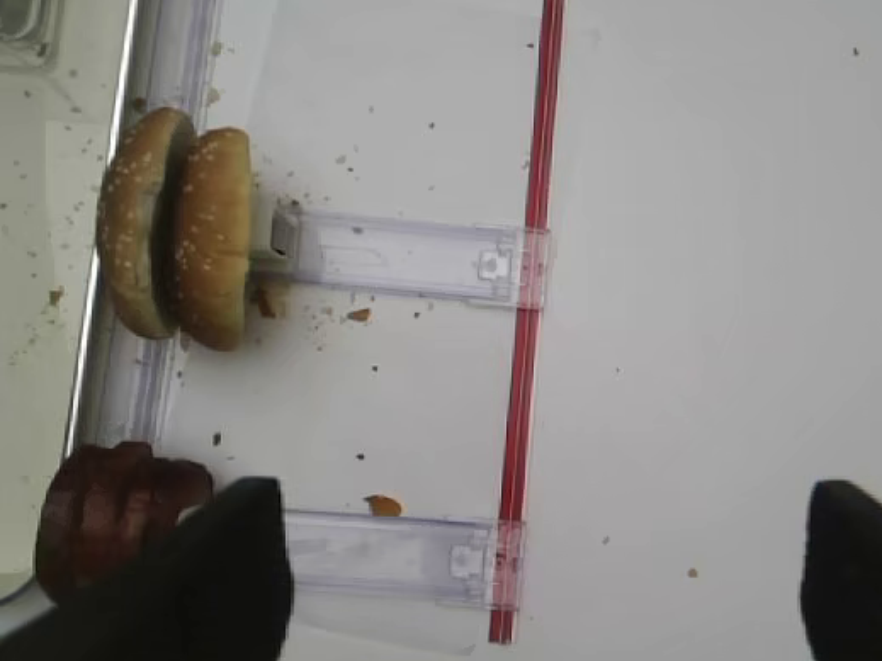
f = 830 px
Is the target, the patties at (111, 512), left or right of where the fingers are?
Confirmed: left.
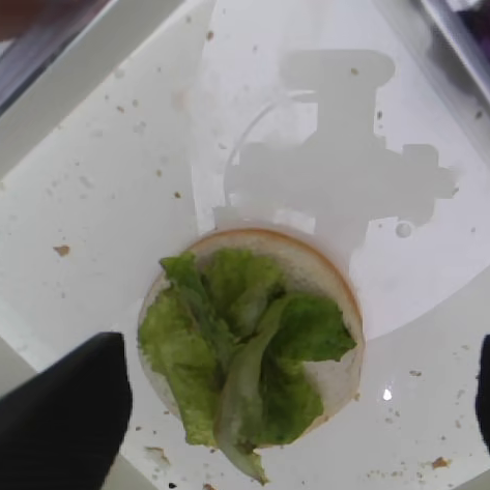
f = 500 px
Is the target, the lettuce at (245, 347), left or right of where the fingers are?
Confirmed: left.
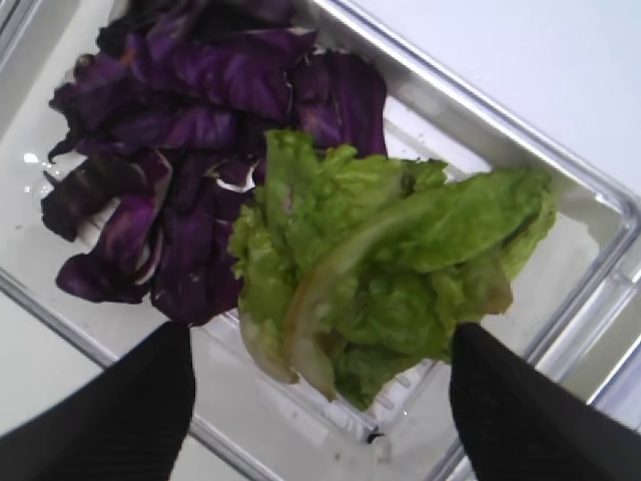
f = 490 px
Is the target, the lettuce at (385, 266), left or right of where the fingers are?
Confirmed: right.
